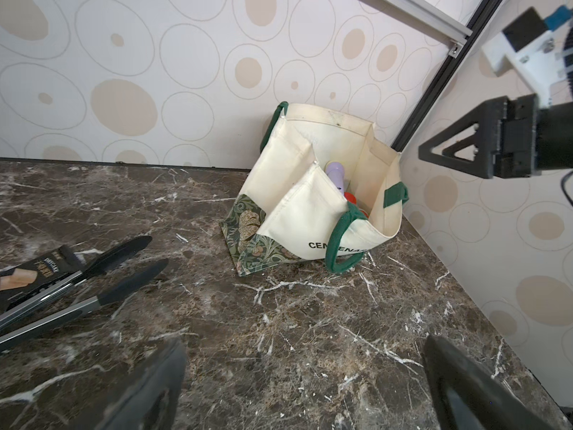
When pixel (x=455, y=325) and pixel (x=73, y=410) are compared by distance to the camera, the closer is pixel (x=73, y=410).
Measured from the camera, pixel (x=408, y=317) is 476 millimetres away.
Between pixel (x=542, y=397) and pixel (x=206, y=402), the one that lies farther from the camera is pixel (x=542, y=397).
Measured from the camera, pixel (x=307, y=285) is 457 millimetres away.
distance from pixel (x=211, y=80) to pixel (x=307, y=285) is roughly 434 millimetres
From the viewpoint of this photo, pixel (x=211, y=80) is 507 millimetres away.
